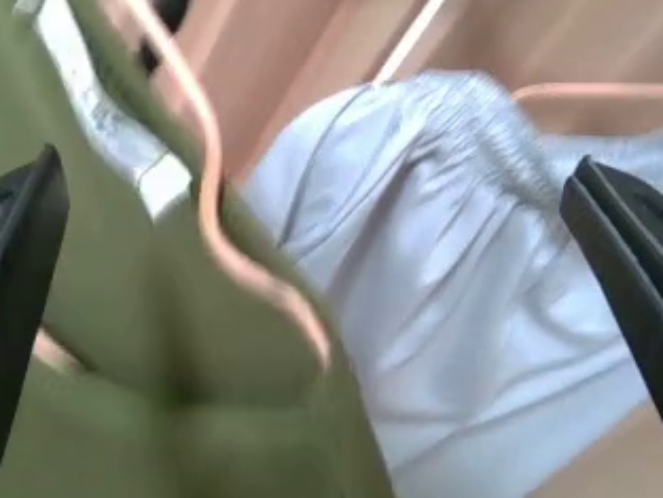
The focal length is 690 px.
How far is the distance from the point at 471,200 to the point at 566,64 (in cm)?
26.0

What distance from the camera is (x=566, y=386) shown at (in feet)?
1.93

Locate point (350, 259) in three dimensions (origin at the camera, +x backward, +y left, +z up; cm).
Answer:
(-45.5, -1.2, -0.6)

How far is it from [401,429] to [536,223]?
0.25 m

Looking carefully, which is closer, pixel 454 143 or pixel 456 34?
pixel 454 143

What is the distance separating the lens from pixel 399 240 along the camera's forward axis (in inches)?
17.40

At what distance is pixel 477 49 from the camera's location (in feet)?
2.12

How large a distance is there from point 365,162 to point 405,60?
1.084 ft

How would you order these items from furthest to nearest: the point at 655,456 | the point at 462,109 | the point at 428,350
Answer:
the point at 655,456 > the point at 428,350 > the point at 462,109

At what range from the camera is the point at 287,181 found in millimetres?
413

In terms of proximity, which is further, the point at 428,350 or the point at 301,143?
the point at 428,350

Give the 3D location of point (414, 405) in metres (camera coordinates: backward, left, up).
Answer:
(-0.593, -0.068, -0.131)

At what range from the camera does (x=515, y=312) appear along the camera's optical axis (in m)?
0.50

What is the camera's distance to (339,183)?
408mm

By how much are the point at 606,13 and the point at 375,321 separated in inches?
12.56

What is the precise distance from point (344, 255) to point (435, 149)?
9.4cm

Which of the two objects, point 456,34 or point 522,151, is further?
point 456,34

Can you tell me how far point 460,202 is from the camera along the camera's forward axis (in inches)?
16.55

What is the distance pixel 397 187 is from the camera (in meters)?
0.41

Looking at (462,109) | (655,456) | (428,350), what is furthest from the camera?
(655,456)

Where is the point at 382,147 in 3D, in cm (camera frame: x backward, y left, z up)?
(-39.4, -2.8, 5.8)

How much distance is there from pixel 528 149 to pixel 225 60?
19.07 inches

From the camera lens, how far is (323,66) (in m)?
0.74
